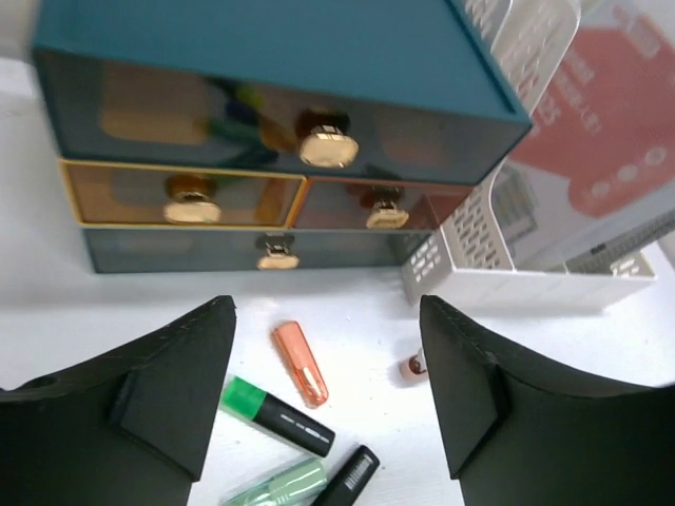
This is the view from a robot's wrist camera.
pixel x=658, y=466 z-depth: 4.2 cm
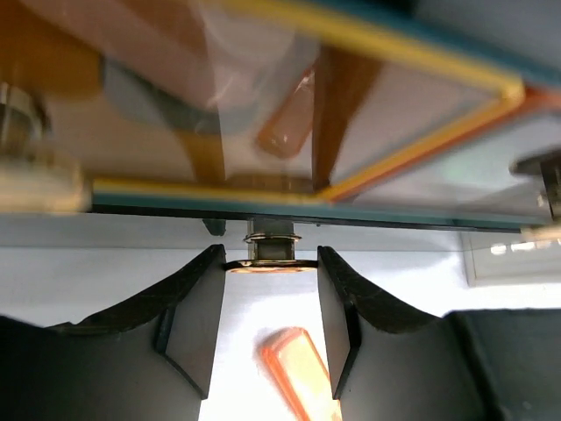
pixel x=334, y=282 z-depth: 9.9 cm
